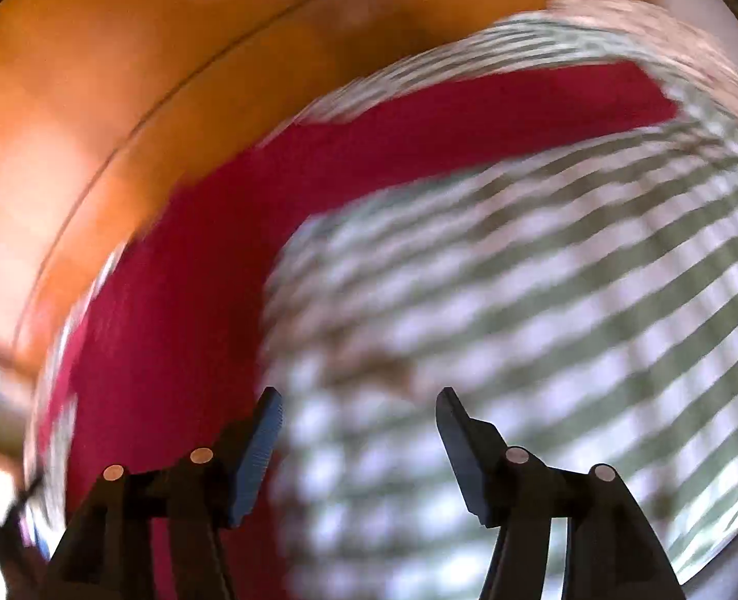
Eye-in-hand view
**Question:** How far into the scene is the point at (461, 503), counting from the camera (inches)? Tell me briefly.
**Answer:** The point at (461, 503) lies at roughly 4.9 inches from the camera.

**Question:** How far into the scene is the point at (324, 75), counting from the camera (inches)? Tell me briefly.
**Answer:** The point at (324, 75) lies at roughly 16.2 inches from the camera.

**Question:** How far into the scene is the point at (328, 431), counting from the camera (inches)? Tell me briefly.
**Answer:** The point at (328, 431) lies at roughly 6.5 inches from the camera.

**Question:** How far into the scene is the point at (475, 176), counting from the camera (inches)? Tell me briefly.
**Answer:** The point at (475, 176) lies at roughly 8.5 inches from the camera.

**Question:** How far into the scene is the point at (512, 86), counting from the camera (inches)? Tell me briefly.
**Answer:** The point at (512, 86) lies at roughly 9.8 inches from the camera.

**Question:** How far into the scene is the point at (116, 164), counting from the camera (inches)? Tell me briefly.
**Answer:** The point at (116, 164) lies at roughly 16.0 inches from the camera.

